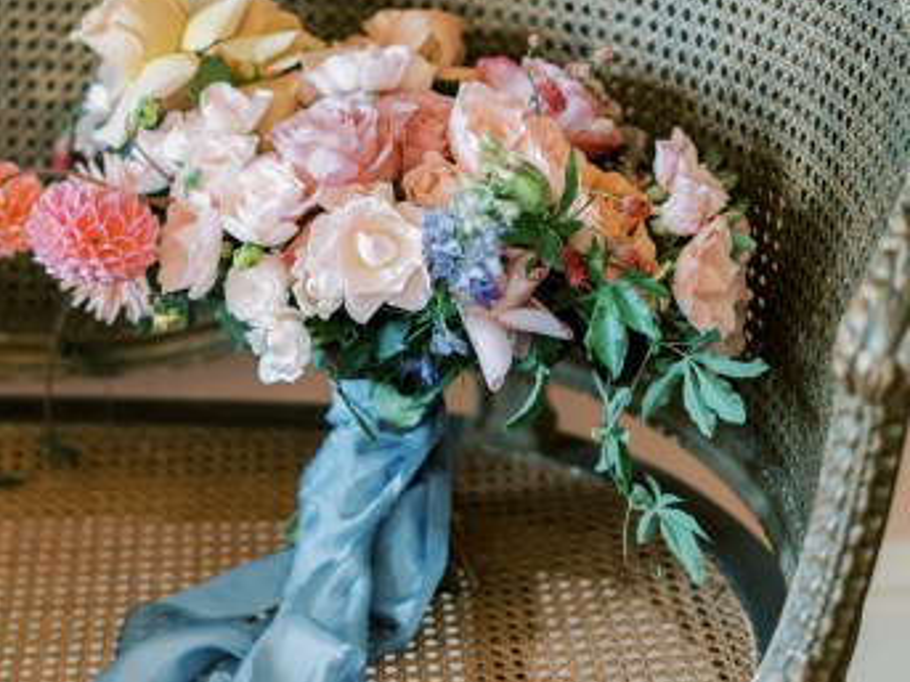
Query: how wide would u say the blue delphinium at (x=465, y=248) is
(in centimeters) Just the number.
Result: 4
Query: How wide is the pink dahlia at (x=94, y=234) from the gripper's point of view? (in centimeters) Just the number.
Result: 7
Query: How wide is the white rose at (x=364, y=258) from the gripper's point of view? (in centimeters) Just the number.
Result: 7
